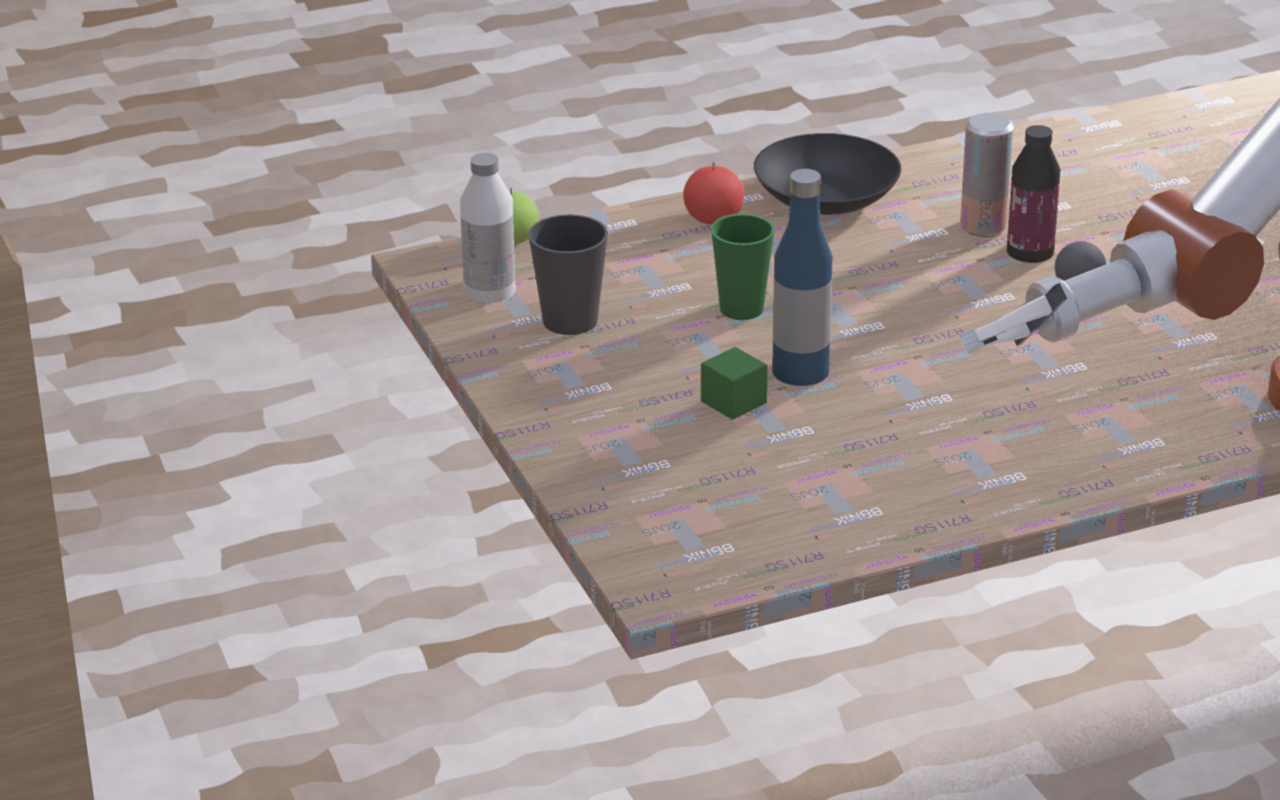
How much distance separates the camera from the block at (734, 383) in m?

3.01 metres, roughly.

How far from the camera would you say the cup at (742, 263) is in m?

It's 3.16 metres away.

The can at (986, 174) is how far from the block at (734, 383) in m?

~0.48 metres

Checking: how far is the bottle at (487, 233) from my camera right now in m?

Looks like 3.19 metres.

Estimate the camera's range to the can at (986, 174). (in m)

3.31 metres, roughly.

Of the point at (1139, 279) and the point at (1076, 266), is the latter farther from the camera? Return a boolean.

True

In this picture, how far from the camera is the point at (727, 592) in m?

Close to 2.78 metres.

